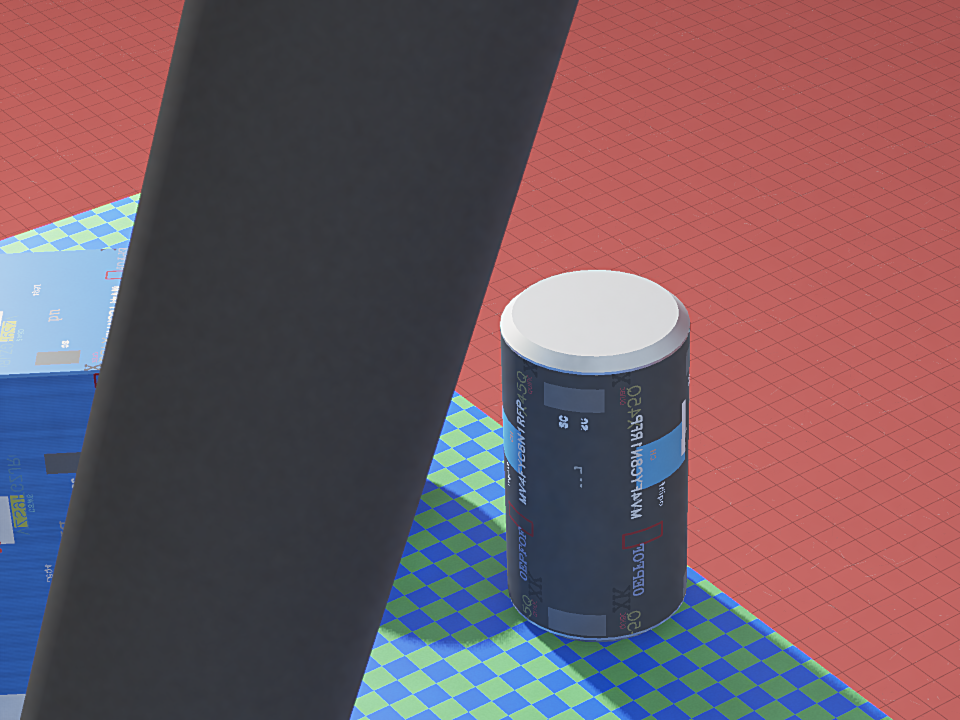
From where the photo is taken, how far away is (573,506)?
974 mm

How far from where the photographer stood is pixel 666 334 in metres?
0.955

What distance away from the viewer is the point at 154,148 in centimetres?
49.1

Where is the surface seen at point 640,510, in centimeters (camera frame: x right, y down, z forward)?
(5.6, 5.3, 97.7)

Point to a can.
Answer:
[596, 453]

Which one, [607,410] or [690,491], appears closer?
[607,410]

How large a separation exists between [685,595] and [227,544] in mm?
540

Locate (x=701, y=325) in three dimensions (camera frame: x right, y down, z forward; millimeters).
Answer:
(205, -32, 2585)

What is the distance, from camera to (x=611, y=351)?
94.7 cm

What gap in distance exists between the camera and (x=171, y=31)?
10.352ft

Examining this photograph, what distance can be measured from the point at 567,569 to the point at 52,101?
211.4cm

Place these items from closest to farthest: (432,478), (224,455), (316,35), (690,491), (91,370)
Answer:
1. (316,35)
2. (224,455)
3. (91,370)
4. (432,478)
5. (690,491)

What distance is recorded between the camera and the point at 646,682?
98.9 centimetres

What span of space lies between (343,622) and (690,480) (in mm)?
1854

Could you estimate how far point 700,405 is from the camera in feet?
8.104

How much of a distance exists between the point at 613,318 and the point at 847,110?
2.023 m

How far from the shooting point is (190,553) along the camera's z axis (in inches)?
20.15

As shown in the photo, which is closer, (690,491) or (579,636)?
(579,636)
